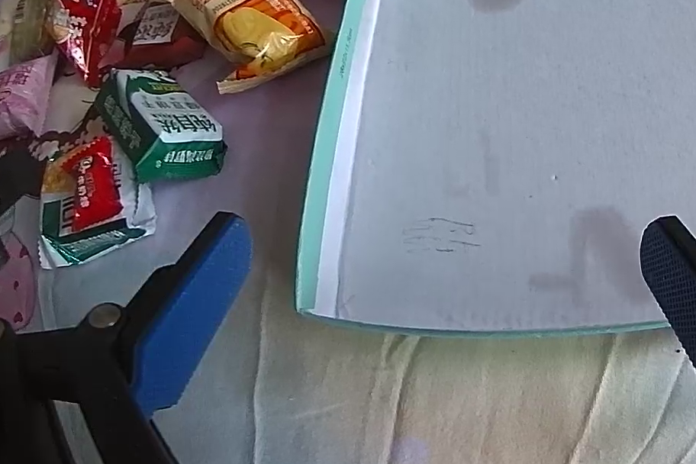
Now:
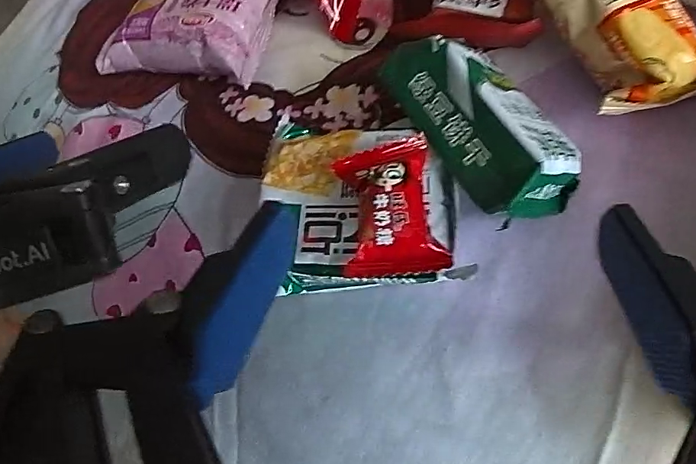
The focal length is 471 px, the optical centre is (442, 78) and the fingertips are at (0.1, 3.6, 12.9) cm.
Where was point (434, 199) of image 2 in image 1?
[125, 177]
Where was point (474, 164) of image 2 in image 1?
[134, 147]
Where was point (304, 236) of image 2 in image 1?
[63, 218]
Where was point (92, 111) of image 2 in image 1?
out of view
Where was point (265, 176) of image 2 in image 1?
[42, 187]
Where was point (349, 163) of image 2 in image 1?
[68, 163]
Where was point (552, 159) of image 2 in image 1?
[174, 132]
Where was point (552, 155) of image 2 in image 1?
[176, 129]
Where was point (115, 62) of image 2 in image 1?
out of view
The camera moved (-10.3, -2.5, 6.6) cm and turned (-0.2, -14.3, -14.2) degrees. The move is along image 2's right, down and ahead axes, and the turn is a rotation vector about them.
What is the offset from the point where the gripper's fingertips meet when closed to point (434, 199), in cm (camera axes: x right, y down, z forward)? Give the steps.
Same point in image 1: (125, 177)
Lens distortion: too large to triangulate
Depth by eye ≈ 13.8 cm
Right of the camera = (x − centre x) × depth / focal length = (434 − 442) × 13.8 / 471 = -0.2 cm
Down from the camera = (y − centre y) × depth / focal length = (199 − 78) × 13.8 / 471 = 3.5 cm
Offset = (right, down, depth) − fingertips = (-0.2, 3.5, 13.8) − (0.1, 3.6, 12.9) = (-0.3, -0.1, 0.9) cm
Would closing now pinch that exact spot? maybe
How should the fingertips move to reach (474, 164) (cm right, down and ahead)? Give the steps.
Same point in image 1: (134, 147)
Lens distortion: too large to triangulate
Depth by eye ≈ 13.9 cm
Right of the camera = (x − centre x) × depth / focal length = (474 − 442) × 13.9 / 471 = 0.9 cm
Down from the camera = (y − centre y) × depth / focal length = (164 − 78) × 13.9 / 471 = 2.5 cm
Offset = (right, down, depth) − fingertips = (0.9, 2.5, 13.9) − (0.1, 3.6, 12.9) = (0.8, -1.1, 1.0) cm
Would closing now pinch that exact spot? maybe
